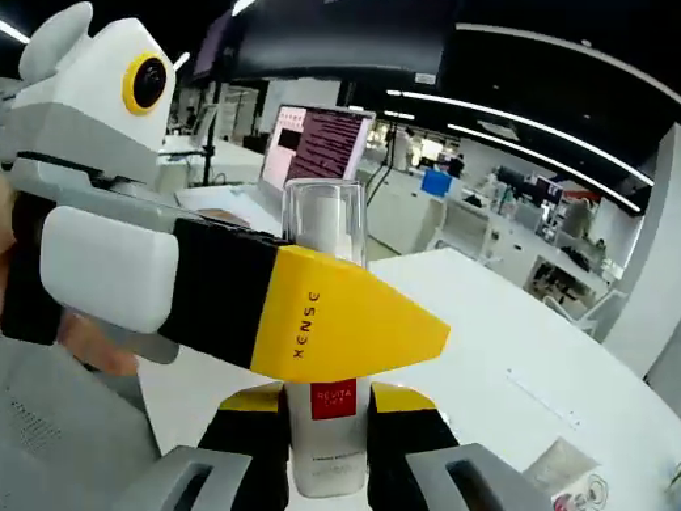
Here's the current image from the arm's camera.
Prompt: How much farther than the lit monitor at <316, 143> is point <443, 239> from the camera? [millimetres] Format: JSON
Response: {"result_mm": 1565}

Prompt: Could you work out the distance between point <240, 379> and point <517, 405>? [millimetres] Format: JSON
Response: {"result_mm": 493}

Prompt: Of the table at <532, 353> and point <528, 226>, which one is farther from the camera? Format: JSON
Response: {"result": "point <528, 226>"}

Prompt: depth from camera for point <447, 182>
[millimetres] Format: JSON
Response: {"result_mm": 2712}

